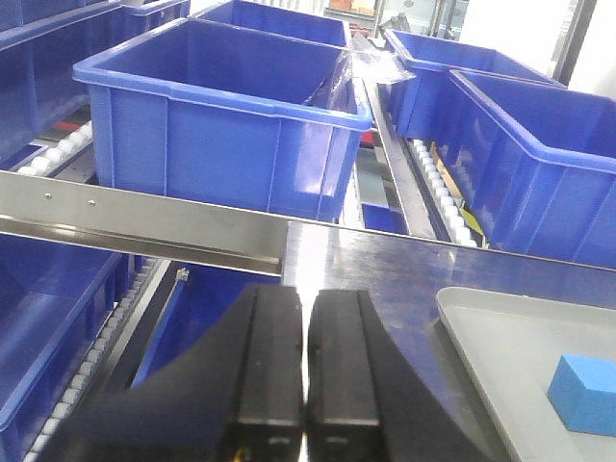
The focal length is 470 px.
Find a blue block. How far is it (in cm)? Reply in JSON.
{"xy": [584, 391], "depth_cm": 31.0}
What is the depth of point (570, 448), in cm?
30.6
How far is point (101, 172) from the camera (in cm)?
61.9
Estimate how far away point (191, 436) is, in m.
0.060
